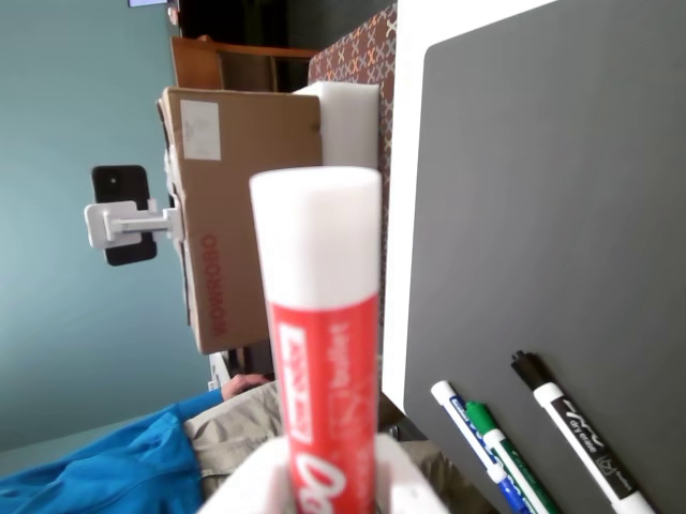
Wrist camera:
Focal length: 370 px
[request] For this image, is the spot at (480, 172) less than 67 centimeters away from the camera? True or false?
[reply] true
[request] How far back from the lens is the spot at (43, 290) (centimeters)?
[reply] The depth is 290.7 centimeters.
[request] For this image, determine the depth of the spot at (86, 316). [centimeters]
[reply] I'd estimate 309.7 centimeters.
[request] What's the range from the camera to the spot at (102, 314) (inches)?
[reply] About 123.7 inches from the camera.
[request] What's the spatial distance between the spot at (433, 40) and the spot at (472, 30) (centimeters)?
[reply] I get 5.4 centimeters.
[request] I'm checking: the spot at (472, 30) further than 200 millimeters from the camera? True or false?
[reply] true
